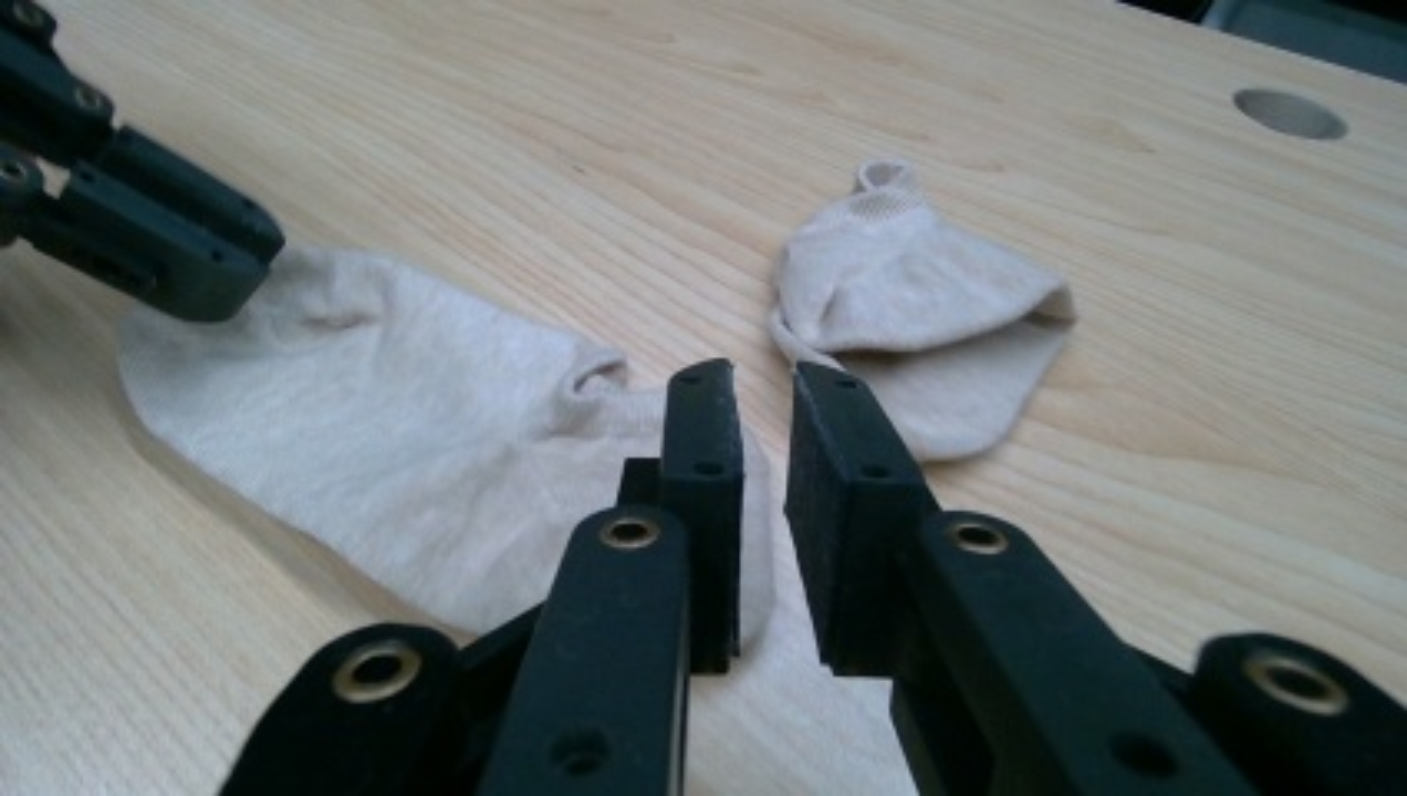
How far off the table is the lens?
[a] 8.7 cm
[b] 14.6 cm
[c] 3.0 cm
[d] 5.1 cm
b
